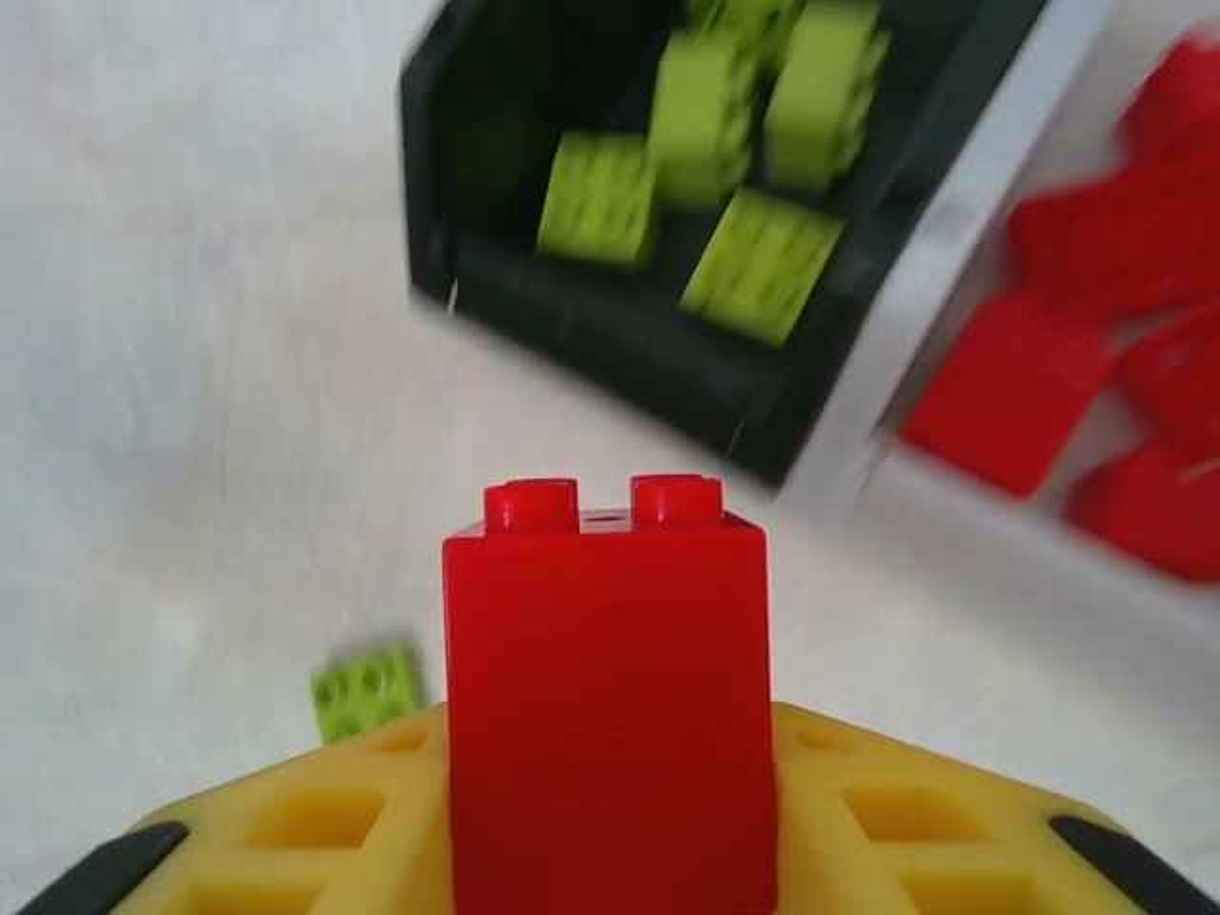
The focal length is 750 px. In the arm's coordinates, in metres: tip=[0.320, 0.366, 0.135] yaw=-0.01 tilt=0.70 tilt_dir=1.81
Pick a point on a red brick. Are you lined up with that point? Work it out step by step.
Red brick: pixel (607, 706)
Going straight down, the gripper lands at: (613, 742)
Gap right in the image ≈ 0.004 m
Gap up in the image ≈ 0.006 m
Image right, in the arm's axes = (cos(yaw), sin(yaw)) = (cos(-0.01), sin(-0.01)) = (1.000, -0.010)
Image up, in the arm's axes = (-sin(yaw), cos(yaw)) = (0.010, 1.000)
Move = gap right × image right + gap up × image up = 0.004 × (1.000, -0.010) + 0.006 × (0.010, 1.000) = (0.004, 0.006) m
Goal = tip + move = (0.320, 0.366) + (0.004, 0.006) = (0.324, 0.372) m
Distance to move = √(0.004² + 0.006²) = 0.007 m
Lined up (within 0.02 m)? 0.007 < 0.02, so yes
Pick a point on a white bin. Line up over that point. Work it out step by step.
White bin: pixel (935, 286)
Going straight down, the gripper lands at: (613, 742)
Gap right in the image ≈ 0.053 m
Gap up in the image ≈ 0.074 m
Image right, in the arm's axes = (cos(yaw), sin(yaw)) = (cos(-0.01), sin(-0.01)) = (1.000, -0.010)
Image up, in the arm's axes = (-sin(yaw), cos(yaw)) = (0.010, 1.000)
Move = gap right × image right + gap up × image up = 0.053 × (1.000, -0.010) + 0.074 × (0.010, 1.000) = (0.054, 0.073) m
Goal = tip + move = (0.320, 0.366) + (0.054, 0.073) = (0.374, 0.439) m
Distance to move = √(0.054² + 0.073²) = 0.091 m
Lined up before moving (within 0.02 m)? 0.091 ≥ 0.02, so no
